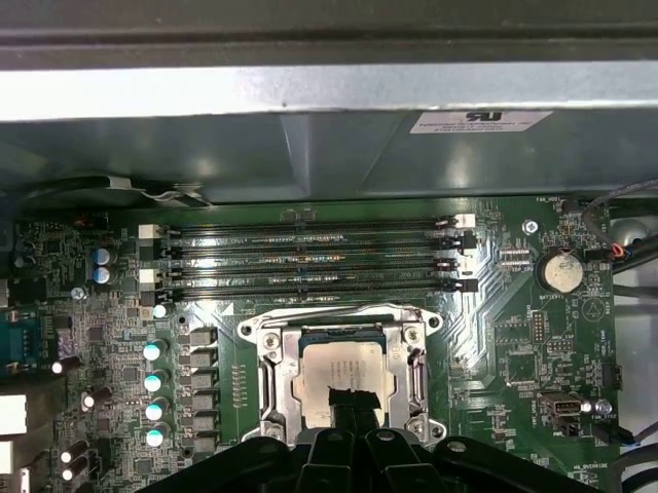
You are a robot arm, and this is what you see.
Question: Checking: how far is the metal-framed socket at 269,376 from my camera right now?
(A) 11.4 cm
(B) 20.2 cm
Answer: B

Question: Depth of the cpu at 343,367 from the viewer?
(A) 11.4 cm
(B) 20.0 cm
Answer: B

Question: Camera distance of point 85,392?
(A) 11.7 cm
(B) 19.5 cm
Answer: B

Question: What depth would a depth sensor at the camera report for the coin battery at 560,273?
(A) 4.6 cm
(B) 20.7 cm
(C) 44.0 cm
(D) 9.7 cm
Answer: B

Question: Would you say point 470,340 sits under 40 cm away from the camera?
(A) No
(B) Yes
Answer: B

